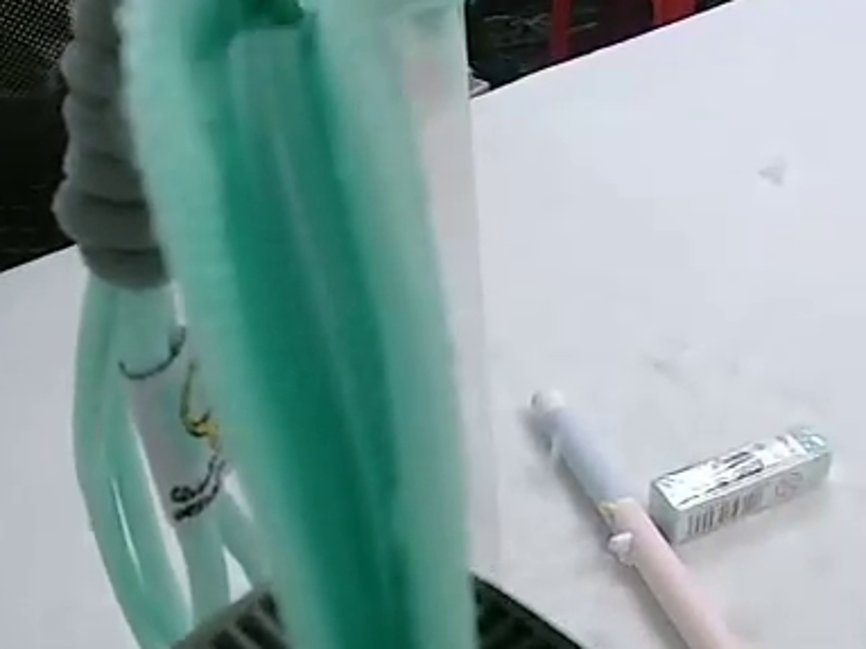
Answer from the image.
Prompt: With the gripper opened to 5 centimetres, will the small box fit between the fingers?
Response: Yes

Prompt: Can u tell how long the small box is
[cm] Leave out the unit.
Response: 6.1

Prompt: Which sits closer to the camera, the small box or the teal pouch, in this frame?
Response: teal pouch

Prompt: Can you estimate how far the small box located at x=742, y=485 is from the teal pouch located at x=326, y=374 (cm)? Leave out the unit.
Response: 25.9

